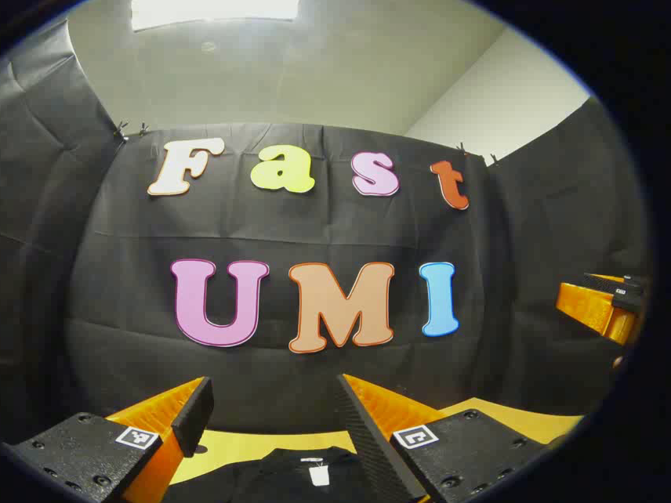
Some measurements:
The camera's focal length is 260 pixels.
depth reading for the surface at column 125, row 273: 22.4 inches
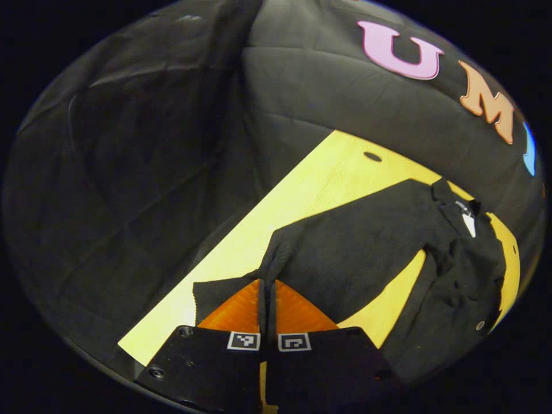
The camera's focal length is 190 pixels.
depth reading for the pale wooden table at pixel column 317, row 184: 11.1 inches
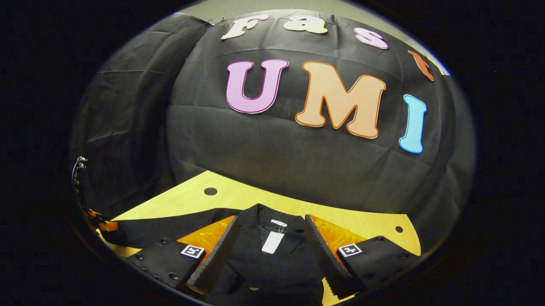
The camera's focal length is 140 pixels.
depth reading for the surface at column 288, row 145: 21.8 inches
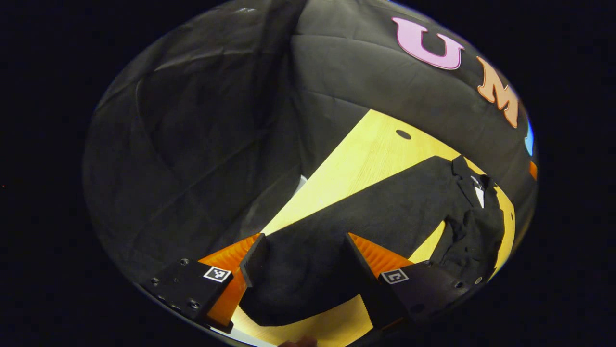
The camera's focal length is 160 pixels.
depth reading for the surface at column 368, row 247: 4.2 inches
